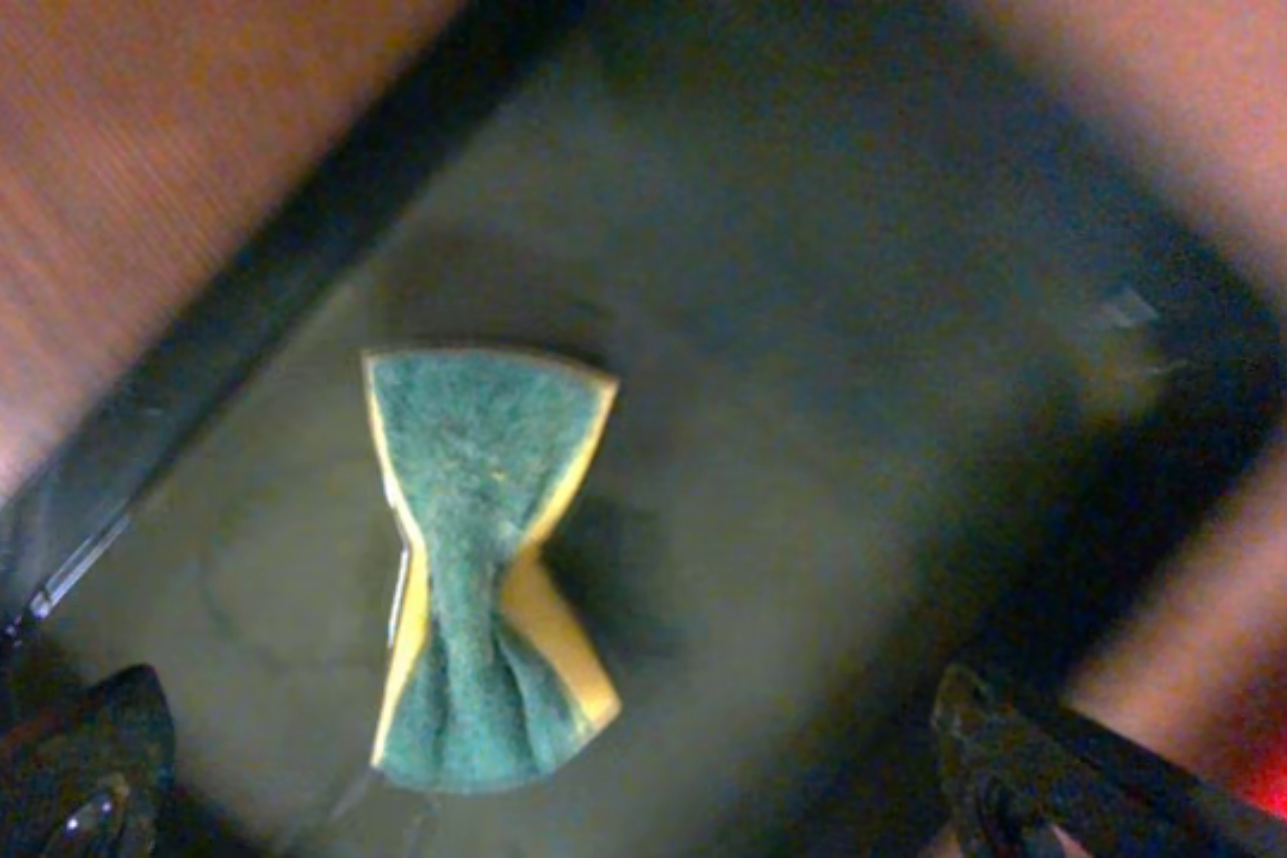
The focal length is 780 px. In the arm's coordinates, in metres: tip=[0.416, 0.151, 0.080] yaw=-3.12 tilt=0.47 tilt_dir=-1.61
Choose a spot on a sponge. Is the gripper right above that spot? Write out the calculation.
Sponge: pixel (485, 573)
Spot straight below the gripper: (542, 595)
Offset right in the picture ≈ -0.013 m
Offset up in the picture ≈ 0.005 m
Picture right, in the arm's axes = (cos(yaw), sin(yaw)) = (cos(-3.12), sin(-3.12)) = (-1.000, -0.022)
Picture up, in the arm's axes = (-sin(yaw), cos(yaw)) = (0.022, -1.000)
Move = offset right × picture right + offset up × picture up = -0.013 × (-1.000, -0.022) + 0.005 × (0.022, -1.000) = (0.013, -0.005) m
New position = tip + move = (0.416, 0.151) + (0.013, -0.005) = (0.429, 0.146) m
Distance to move = √(0.013² + (-0.005)²) = 0.014 m
Lined up (within 0.02 m)? 0.014 < 0.02, so yes
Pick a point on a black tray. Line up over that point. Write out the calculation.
Black tray: pixel (866, 284)
Spot straight below the gripper: (542, 595)
Offset right in the picture ≈ 0.081 m
Offset up in the picture ≈ 0.073 m
Picture right, in the arm's axes = (cos(yaw), sin(yaw)) = (cos(-3.12), sin(-3.12)) = (-1.000, -0.022)
Picture up, in the arm's axes = (-sin(yaw), cos(yaw)) = (0.022, -1.000)
Move = offset right × picture right + offset up × picture up = 0.081 × (-1.000, -0.022) + 0.073 × (0.022, -1.000) = (-0.079, -0.075) m
New position = tip + move = (0.416, 0.151) + (-0.079, -0.075) = (0.337, 0.076) m
Distance to move = √((-0.079)² + (-0.075)²) = 0.109 m
Lined up to begin with (within 0.02 m)? 0.109 ≥ 0.02, so no
